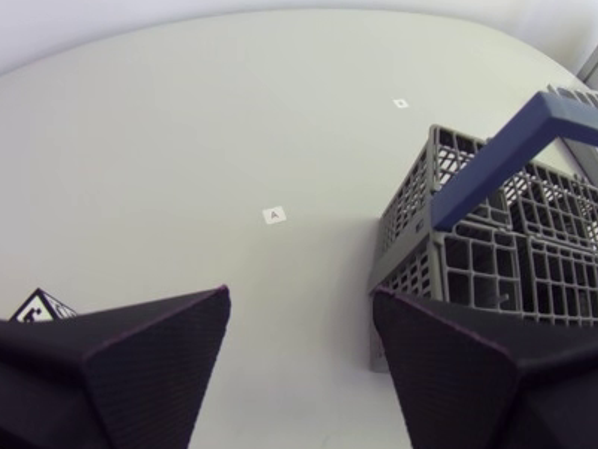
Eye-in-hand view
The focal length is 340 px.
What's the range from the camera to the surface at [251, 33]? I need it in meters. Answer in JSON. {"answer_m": 0.434}
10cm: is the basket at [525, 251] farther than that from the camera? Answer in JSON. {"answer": true}
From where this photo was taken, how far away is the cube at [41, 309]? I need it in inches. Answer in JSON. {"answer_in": 6.6}
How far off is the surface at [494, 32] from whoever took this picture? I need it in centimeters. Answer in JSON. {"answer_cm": 62.4}
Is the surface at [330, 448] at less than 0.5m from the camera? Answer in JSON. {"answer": true}
